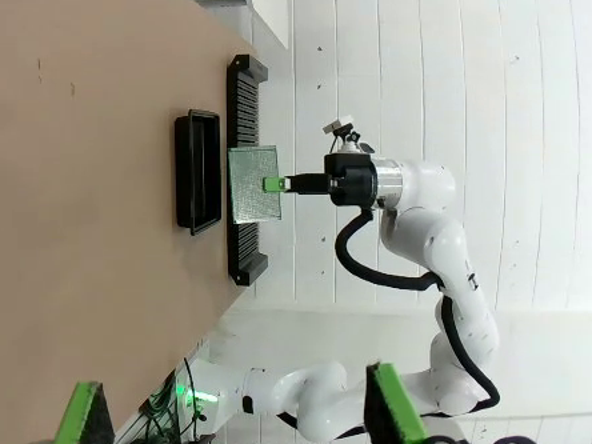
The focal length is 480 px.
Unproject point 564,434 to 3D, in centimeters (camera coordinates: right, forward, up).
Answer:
(142.0, 207.2, -107.4)

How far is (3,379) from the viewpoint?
33.4cm

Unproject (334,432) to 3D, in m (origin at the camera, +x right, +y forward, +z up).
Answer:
(0.092, 1.013, -0.470)

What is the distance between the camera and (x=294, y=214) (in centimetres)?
213.8

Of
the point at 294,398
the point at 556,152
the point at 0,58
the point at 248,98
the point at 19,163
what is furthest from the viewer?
the point at 556,152

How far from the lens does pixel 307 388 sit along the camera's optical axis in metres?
1.103

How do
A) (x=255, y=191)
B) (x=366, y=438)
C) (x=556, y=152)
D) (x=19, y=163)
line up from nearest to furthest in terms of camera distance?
1. (x=19, y=163)
2. (x=255, y=191)
3. (x=556, y=152)
4. (x=366, y=438)

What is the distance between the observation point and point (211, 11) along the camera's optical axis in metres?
1.949

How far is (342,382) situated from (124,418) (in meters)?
0.678

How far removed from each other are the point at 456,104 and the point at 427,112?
5.28 inches

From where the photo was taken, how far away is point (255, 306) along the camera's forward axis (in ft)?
7.223

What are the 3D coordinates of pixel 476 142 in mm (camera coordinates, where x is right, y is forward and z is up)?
(775, 1954, 341)

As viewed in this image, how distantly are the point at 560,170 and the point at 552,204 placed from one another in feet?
0.511

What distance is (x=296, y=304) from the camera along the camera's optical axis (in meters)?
2.180

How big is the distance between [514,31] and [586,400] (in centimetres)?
176.9

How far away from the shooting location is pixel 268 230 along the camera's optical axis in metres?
2.171

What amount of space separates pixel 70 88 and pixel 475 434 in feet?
7.711

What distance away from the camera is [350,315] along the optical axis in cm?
211.6

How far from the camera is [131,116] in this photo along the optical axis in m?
0.555

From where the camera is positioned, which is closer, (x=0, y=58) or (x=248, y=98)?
(x=0, y=58)

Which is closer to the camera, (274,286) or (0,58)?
(0,58)

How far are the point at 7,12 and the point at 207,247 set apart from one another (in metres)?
0.581

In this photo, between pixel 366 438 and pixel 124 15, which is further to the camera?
pixel 366 438
